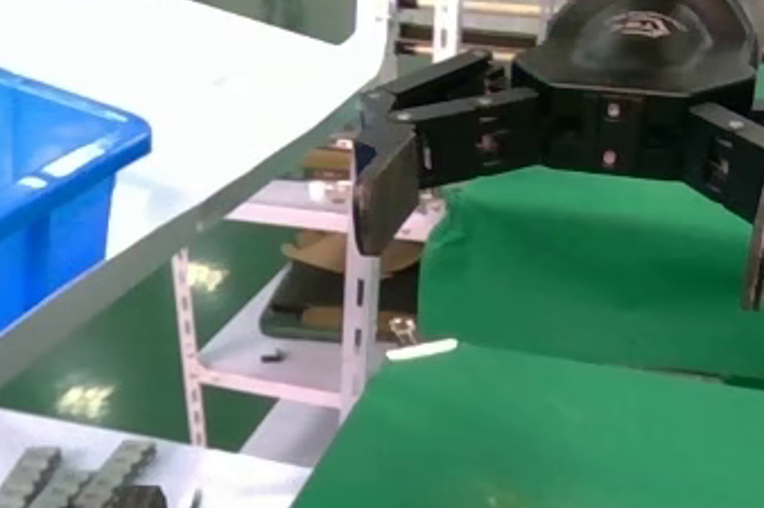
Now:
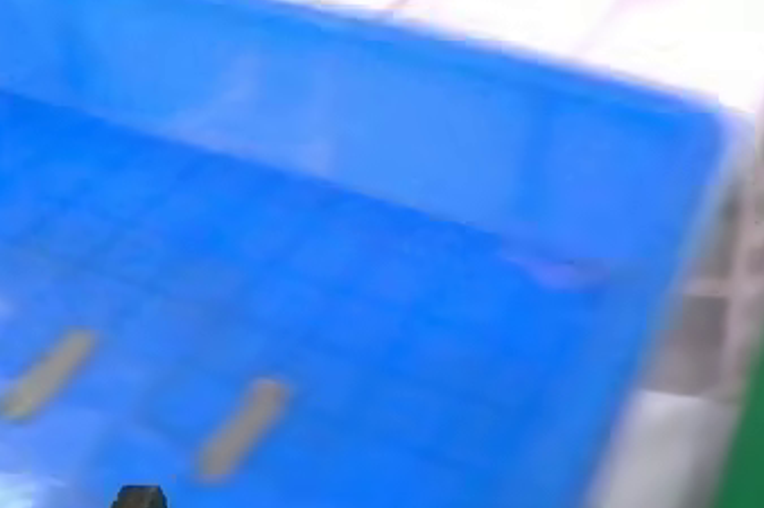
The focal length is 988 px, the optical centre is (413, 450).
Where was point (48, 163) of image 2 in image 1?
out of view
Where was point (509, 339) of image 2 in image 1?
out of view
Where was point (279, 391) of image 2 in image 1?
out of view
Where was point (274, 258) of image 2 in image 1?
out of view
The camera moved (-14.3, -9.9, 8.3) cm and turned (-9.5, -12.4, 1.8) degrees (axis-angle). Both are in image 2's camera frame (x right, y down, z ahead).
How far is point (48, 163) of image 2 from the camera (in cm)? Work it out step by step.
Same point in image 1: out of view, so can't triangulate
Depth by eye ≈ 41.8 cm
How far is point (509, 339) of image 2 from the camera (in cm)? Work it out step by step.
Same point in image 1: out of view, so can't triangulate
Depth by eye ≈ 35.5 cm
